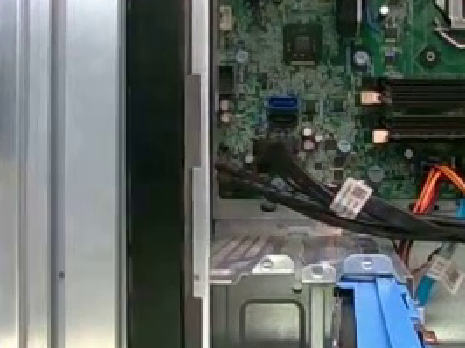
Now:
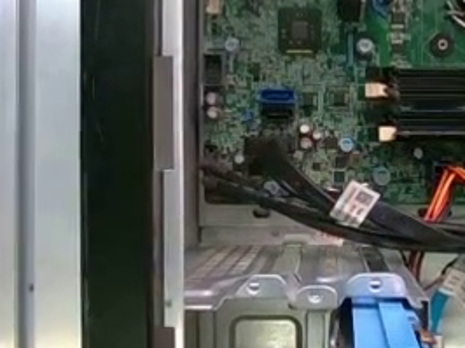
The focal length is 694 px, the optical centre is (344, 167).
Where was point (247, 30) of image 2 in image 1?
[256, 44]
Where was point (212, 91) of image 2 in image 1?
[225, 99]
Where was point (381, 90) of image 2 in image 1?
[375, 97]
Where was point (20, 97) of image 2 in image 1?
[52, 103]
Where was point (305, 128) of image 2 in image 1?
[307, 131]
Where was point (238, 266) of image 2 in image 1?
[250, 252]
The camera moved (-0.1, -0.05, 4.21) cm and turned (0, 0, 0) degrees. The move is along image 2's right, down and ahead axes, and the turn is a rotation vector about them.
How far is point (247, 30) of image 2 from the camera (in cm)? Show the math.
Match in image 1: (256, 44)
Lens distortion: small
Corrected for the turn = (256, 44) rotated by (0, 0, 0) degrees = (256, 44)
Shift in y = 44 - 30 = 14 px
Pixels from centre = 44 - 167 = -123 px
Depth = (focal length * move down - pixels from centre * move ahead) / shift = (694 * (-0.05) - (-123) * 4.21) / 14 = (-34.7 - (-517.83)) / 14 = 483.13 / 14 = 34.5 cm
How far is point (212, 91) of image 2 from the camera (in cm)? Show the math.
Match in image 1: (225, 99)
Lens distortion: small
Corrected for the turn = (225, 99) rotated by (0, 0, 0) degrees = (225, 99)
Shift in x = 225 - 212 = 13 px
Pixels from centre = 225 - 344 = -119 px
Depth = (focal length * move right - pixels from centre * move ahead) / shift = (694 * (-0.1) - (-119) * 4.21) / 13 = (-69.4 - (-500.99)) / 13 = 431.59 / 13 = 33.2 cm
